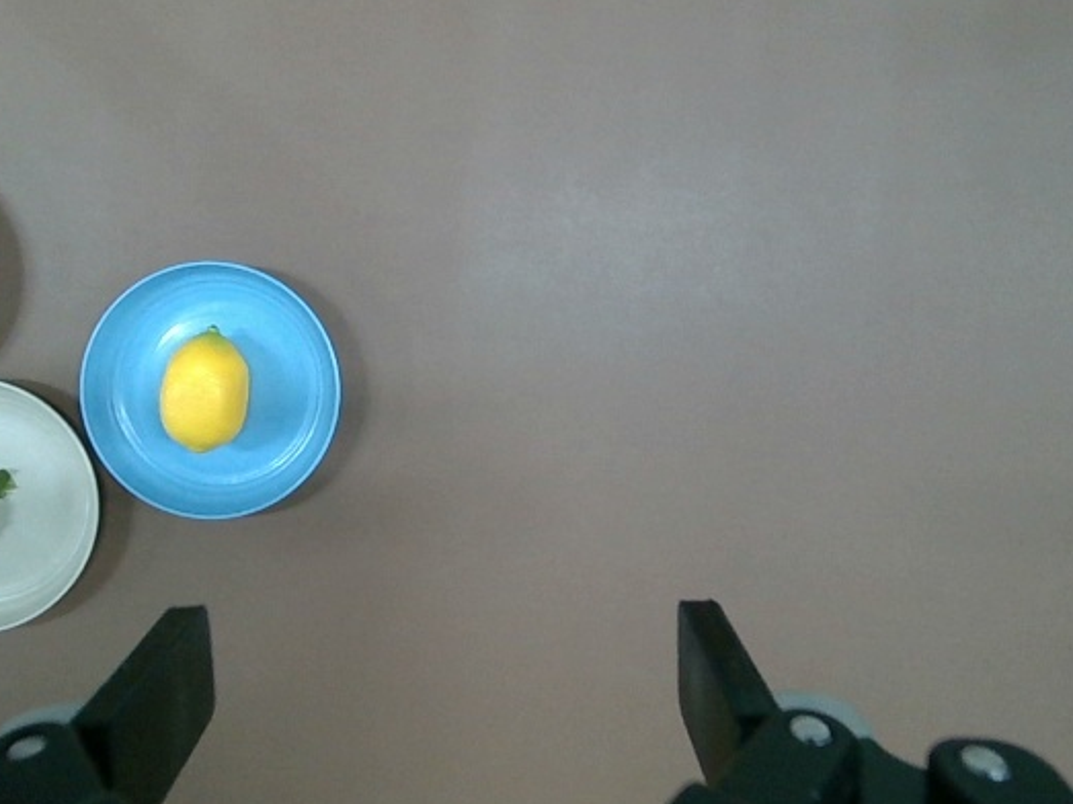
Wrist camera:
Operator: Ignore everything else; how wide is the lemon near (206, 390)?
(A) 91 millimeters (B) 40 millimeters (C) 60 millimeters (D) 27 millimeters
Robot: C
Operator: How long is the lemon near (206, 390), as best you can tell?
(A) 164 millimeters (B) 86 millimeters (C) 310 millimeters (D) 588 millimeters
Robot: B
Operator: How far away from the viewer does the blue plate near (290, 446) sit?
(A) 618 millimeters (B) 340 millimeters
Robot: A
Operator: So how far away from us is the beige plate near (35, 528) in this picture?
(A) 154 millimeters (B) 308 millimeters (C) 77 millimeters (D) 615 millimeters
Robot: D
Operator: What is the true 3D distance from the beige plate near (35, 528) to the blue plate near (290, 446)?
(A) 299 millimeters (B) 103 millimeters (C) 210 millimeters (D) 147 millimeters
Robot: C
